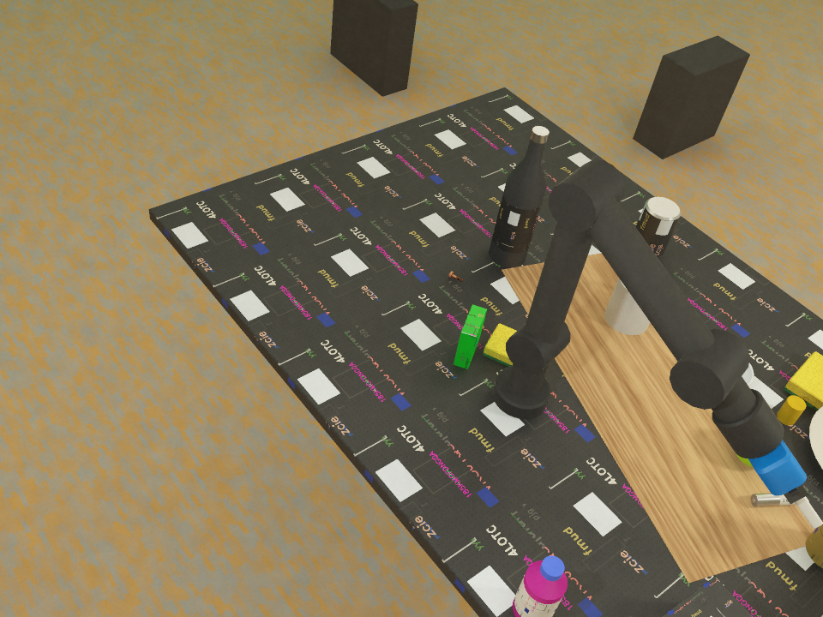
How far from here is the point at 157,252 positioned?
9.007 feet

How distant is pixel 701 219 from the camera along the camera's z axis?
3.214 m

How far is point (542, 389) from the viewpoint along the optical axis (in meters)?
1.481

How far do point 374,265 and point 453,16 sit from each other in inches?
107.31

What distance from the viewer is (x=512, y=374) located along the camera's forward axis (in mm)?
1452

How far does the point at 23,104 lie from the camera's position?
3.201 metres

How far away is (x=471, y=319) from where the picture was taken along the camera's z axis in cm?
150.4

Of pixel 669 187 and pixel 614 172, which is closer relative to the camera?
pixel 614 172

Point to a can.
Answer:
(658, 223)

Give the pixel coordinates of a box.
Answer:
[470, 337]

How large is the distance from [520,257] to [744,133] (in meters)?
2.372

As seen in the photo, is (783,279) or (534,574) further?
(783,279)

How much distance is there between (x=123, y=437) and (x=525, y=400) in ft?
4.081

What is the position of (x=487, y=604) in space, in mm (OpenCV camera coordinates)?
(108, 421, 1234)

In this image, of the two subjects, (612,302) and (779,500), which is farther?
(612,302)

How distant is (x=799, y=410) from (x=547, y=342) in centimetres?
49.8

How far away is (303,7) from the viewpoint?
3969 millimetres

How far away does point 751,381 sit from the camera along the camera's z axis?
5.139ft

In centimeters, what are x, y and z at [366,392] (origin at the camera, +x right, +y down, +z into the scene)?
(-7.6, 14.2, 147.5)
